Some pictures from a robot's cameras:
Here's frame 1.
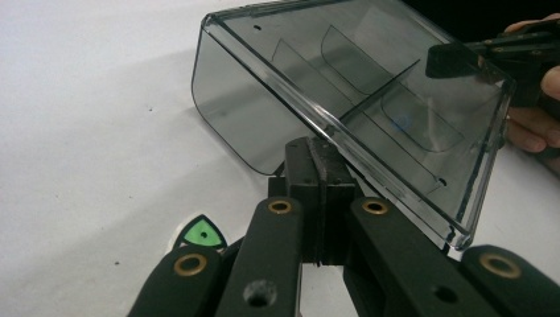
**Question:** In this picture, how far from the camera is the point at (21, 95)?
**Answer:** 12 cm.

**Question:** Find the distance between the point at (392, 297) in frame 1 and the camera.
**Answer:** 5 cm.

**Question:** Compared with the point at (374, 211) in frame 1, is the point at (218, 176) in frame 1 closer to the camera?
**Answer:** No.

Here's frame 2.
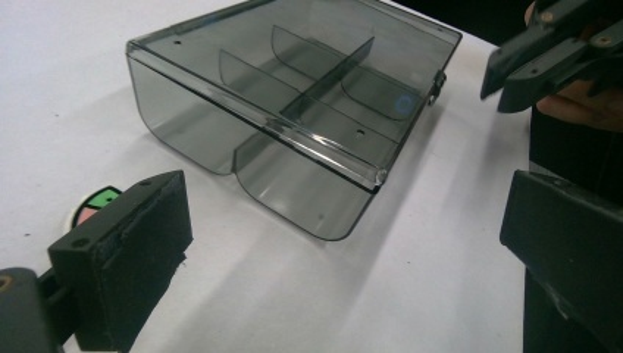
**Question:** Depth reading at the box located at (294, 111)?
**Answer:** 18 cm.

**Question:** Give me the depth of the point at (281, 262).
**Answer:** 14 cm.

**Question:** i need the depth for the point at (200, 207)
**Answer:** 15 cm.

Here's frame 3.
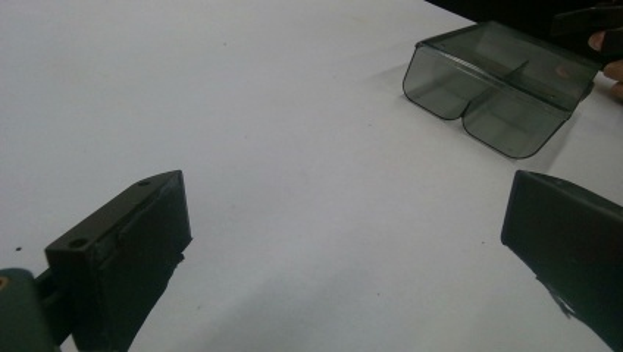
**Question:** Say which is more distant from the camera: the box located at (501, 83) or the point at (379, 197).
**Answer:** The box located at (501, 83).

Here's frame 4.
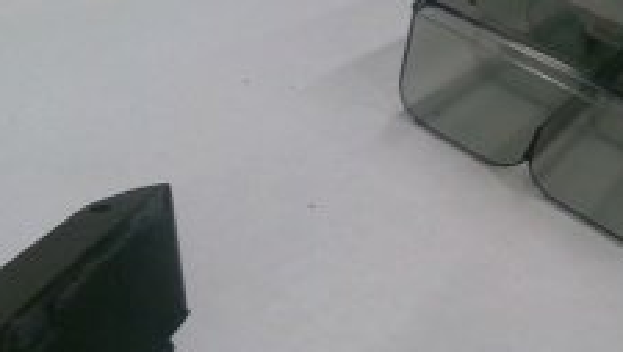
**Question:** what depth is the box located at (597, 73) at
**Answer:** 19 cm.

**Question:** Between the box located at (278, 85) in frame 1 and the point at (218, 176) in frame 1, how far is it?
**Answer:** 5 cm.

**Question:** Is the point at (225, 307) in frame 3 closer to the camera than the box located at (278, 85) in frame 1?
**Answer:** No.

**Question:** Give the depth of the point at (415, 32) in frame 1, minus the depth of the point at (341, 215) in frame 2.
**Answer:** 10 cm.

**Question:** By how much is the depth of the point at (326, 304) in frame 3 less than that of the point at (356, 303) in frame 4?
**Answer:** 4 cm.

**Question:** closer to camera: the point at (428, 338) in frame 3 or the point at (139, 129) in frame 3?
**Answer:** The point at (428, 338) in frame 3.

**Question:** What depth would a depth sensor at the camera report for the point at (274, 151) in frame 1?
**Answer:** 11 cm.

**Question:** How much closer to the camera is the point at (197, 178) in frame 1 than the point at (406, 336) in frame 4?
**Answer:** 4 cm.

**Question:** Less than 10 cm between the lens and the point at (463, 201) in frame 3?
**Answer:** No.

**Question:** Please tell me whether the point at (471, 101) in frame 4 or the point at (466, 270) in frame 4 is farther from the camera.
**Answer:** The point at (471, 101) in frame 4.

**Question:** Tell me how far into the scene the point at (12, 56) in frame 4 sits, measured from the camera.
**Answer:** 25 cm.

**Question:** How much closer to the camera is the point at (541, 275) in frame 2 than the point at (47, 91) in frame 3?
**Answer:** 13 cm.

